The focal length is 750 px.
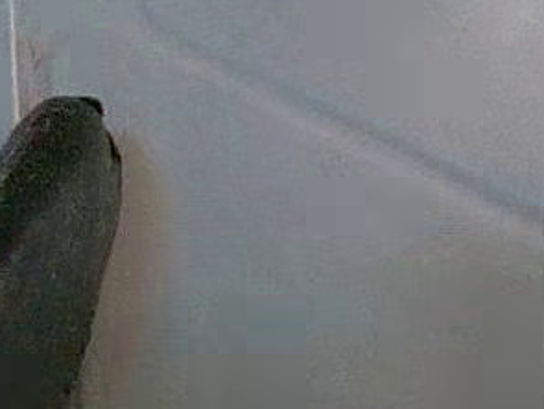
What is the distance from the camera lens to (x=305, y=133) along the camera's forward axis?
11.7 centimetres

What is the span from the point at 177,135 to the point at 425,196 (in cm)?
3.9

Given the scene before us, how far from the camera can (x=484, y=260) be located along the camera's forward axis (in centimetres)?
11.0

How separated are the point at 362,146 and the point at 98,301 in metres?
0.046

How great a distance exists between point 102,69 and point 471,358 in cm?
7.0

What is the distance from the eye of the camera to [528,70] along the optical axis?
14.0cm

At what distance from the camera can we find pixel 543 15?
0.476ft

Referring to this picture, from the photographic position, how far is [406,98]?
0.397 ft

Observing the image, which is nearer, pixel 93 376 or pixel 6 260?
pixel 6 260

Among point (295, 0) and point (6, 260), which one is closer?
point (6, 260)

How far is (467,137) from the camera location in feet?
0.393

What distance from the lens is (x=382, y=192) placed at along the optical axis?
11.5 cm

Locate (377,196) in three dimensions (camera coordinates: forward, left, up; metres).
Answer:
(0.115, -0.016, 0.001)

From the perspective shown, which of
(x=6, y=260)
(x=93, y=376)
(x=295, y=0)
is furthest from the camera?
(x=295, y=0)

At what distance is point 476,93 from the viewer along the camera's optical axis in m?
0.124

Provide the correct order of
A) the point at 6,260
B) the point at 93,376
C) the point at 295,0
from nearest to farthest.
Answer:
the point at 6,260 < the point at 93,376 < the point at 295,0

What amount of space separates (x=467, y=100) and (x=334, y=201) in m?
0.030

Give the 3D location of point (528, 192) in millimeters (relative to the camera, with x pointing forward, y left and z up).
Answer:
(117, -41, 2)

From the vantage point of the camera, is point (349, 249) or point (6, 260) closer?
point (6, 260)

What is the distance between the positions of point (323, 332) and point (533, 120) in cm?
5.3

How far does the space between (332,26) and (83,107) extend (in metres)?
0.061

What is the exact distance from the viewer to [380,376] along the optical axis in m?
0.101

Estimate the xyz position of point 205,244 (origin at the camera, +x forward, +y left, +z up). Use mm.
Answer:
(107, 9, -5)
